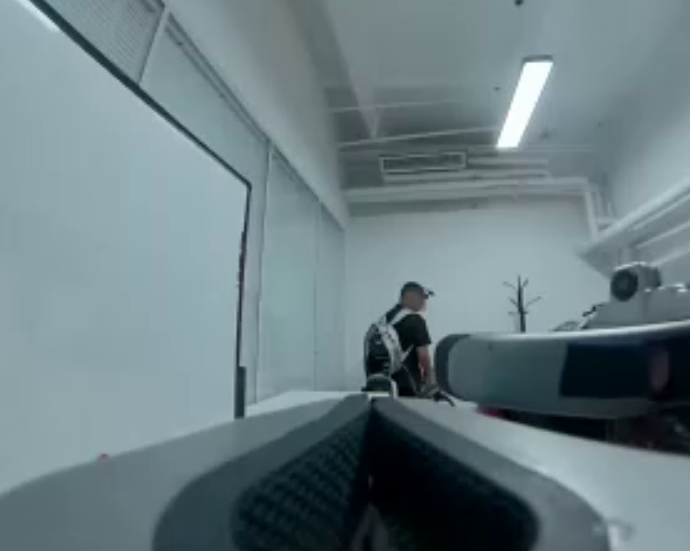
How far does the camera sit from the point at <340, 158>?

The camera is 4194 millimeters from the point at <340, 158>.

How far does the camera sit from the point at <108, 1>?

The camera is 912 millimeters from the point at <108, 1>.

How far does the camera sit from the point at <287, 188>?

The camera is 2645 millimeters from the point at <287, 188>.

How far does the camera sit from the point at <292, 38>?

The camera is 2588 millimeters from the point at <292, 38>.

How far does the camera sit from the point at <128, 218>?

The camera is 699 millimeters from the point at <128, 218>.

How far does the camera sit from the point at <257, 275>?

The camera is 2208 millimeters from the point at <257, 275>.

